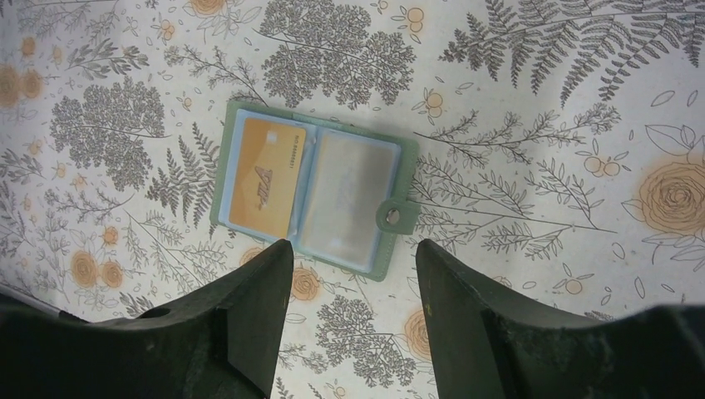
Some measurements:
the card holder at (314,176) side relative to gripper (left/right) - left
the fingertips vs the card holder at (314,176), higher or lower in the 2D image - lower
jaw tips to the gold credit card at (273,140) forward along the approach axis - 13.0 cm
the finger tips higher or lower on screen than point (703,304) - higher
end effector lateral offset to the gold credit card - left 6.2 cm
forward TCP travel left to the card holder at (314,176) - 10.3 cm
